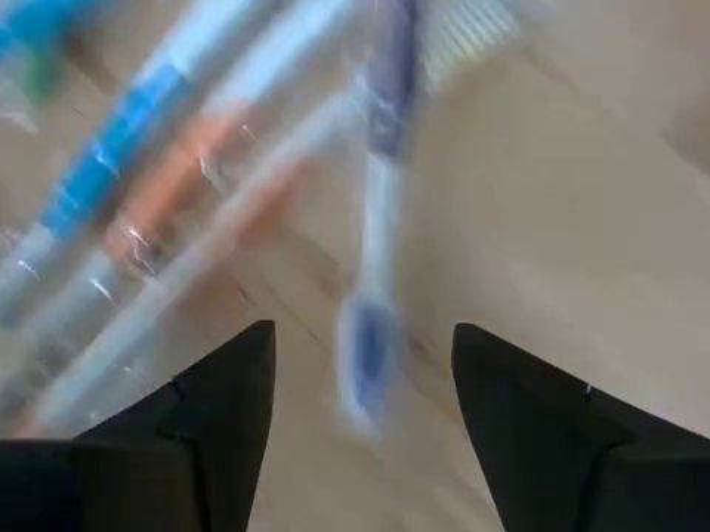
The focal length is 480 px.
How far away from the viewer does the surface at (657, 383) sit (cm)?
About 14.1 centimeters from the camera.
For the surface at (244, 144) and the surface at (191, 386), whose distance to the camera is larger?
I think the surface at (244, 144).
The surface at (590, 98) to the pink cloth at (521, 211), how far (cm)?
I don't see the pink cloth anywhere in the frame.
